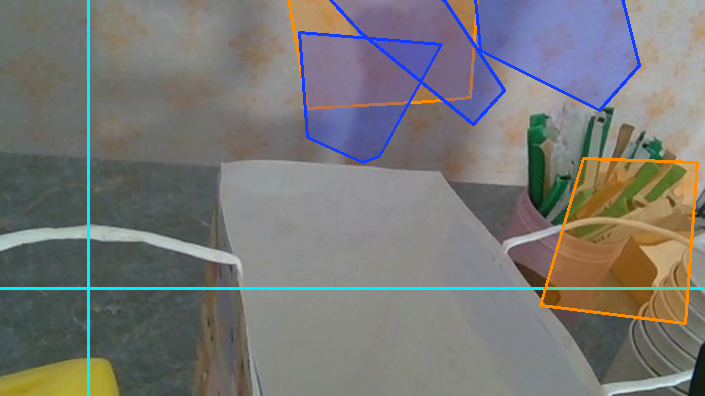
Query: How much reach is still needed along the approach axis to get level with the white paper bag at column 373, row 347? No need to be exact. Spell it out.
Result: Twenty-one centimetres
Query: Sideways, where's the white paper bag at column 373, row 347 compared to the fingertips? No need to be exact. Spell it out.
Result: Left two centimetres
